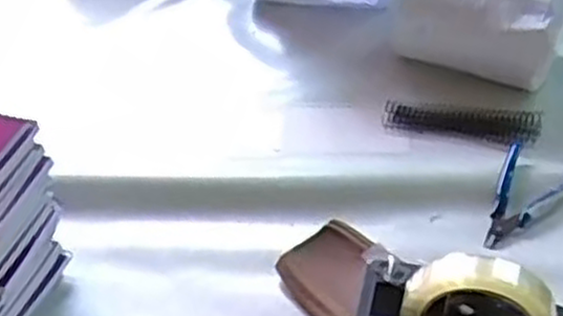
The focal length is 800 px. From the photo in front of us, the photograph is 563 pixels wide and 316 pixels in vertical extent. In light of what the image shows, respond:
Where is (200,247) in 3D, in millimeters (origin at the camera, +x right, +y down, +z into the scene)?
(-72, 81, 736)

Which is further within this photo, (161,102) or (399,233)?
(161,102)

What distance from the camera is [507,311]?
1.747 feet

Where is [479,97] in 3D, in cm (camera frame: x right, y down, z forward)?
(22.2, -6.7, 87.7)

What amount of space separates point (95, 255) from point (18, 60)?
775mm

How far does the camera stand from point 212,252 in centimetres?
73.0

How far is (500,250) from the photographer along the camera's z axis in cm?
70.1

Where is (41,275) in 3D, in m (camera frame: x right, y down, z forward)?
(-0.195, 0.096, 0.686)

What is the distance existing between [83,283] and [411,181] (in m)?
0.311

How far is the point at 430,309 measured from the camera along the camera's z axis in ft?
1.786

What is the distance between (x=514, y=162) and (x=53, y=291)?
440mm

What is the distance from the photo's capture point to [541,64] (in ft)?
2.704

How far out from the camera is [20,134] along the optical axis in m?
0.625

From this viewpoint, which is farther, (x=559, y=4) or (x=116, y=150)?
(x=116, y=150)

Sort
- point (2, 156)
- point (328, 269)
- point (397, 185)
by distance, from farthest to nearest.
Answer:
point (397, 185), point (328, 269), point (2, 156)

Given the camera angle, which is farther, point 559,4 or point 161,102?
point 161,102

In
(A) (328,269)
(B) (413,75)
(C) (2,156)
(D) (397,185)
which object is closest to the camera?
(C) (2,156)

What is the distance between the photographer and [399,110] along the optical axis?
2.766 ft

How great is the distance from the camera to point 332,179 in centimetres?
78.1

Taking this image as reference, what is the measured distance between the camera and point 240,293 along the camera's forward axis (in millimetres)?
695

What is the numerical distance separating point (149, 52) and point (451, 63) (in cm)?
61.9

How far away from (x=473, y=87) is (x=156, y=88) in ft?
2.081

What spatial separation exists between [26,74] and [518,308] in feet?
3.641
